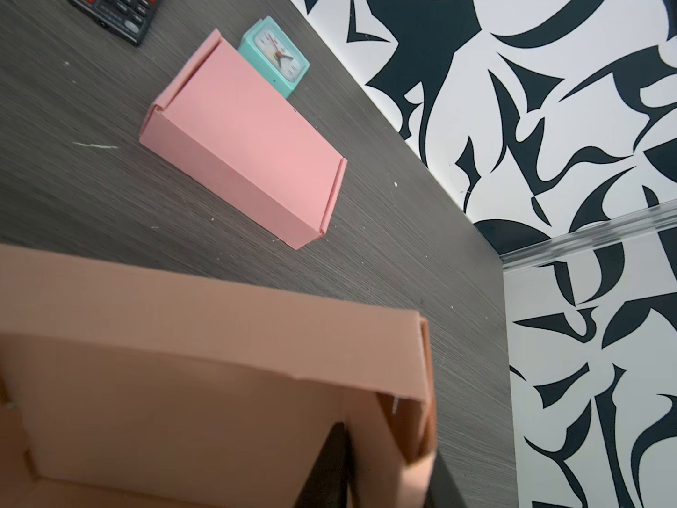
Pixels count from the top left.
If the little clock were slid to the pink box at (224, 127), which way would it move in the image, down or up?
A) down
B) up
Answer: A
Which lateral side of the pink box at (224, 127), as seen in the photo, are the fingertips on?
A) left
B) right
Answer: B
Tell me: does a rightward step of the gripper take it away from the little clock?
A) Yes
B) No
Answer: A
